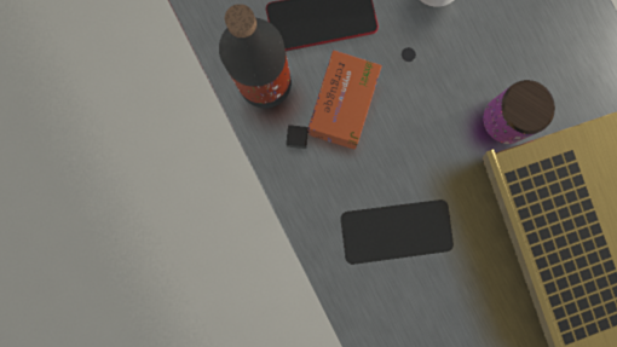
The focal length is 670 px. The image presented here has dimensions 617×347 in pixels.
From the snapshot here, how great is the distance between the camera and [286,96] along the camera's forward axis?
973mm

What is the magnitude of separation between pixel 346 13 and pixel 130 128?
3.582ft

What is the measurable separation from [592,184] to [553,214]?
0.247ft

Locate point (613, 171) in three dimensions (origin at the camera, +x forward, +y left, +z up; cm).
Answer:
(95.4, -45.3, 0.3)

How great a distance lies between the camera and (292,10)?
0.987 meters

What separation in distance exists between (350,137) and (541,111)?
259 mm

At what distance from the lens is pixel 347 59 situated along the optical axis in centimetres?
91.7

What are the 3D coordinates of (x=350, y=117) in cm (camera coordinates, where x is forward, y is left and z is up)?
(91.1, -5.7, 7.6)

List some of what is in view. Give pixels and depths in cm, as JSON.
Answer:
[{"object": "phone", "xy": [396, 231], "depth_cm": 95.8}]

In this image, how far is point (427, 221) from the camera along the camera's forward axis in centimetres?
95.8

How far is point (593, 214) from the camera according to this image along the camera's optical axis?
94.8cm

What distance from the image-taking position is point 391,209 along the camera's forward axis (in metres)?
0.960

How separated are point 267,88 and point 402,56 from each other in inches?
9.29

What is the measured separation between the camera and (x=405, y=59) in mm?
984

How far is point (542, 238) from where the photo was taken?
3.108ft
